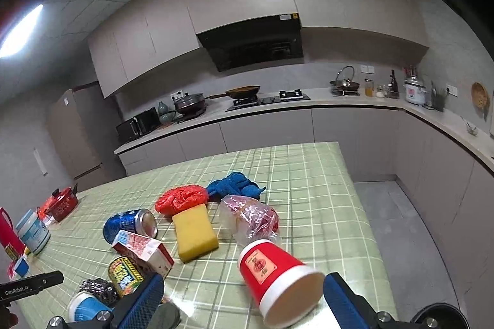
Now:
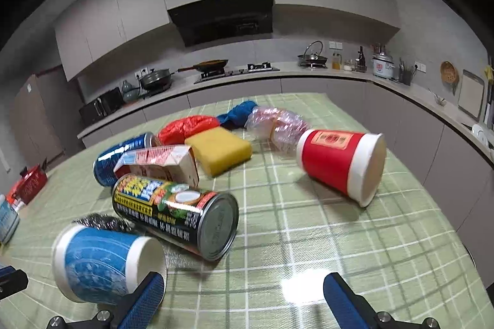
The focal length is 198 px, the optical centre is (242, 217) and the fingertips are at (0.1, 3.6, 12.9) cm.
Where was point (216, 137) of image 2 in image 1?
[195, 220]
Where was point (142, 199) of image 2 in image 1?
[120, 287]
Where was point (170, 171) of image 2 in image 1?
[146, 261]
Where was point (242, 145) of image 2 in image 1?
[209, 238]
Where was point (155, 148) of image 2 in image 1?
[139, 234]
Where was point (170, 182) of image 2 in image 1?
[139, 277]
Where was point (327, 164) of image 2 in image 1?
[252, 286]
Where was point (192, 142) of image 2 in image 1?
[176, 222]
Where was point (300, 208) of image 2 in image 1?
[231, 313]
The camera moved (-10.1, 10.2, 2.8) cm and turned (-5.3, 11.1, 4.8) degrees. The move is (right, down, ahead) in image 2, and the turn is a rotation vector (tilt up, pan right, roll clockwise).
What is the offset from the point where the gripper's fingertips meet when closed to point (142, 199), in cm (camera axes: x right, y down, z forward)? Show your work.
Same point in image 1: (120, 287)
Lens distortion: too large to triangulate
Estimated depth ≈ 15.7 cm
Right of the camera ≈ -8.8 cm
Down from the camera ≈ -1.6 cm
From the fingertips = (right, down, depth) - fingertips = (-8.8, -1.6, 15.7) - (0.1, 3.6, 12.9) = (-8.9, -5.2, 2.8) cm
Is that point where the fingertips would close? no
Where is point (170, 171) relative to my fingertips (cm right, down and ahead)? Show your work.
Same point in image 1: (146, 261)
Lens distortion: too large to triangulate
Estimated depth ≈ 20.0 cm
Right of the camera ≈ -7.7 cm
Down from the camera ≈ -5.0 cm
From the fingertips = (right, down, depth) - fingertips = (-7.7, -5.0, 20.0) - (0.1, 3.6, 12.9) = (-7.8, -8.6, 7.1) cm
Is that point where the fingertips would close? no
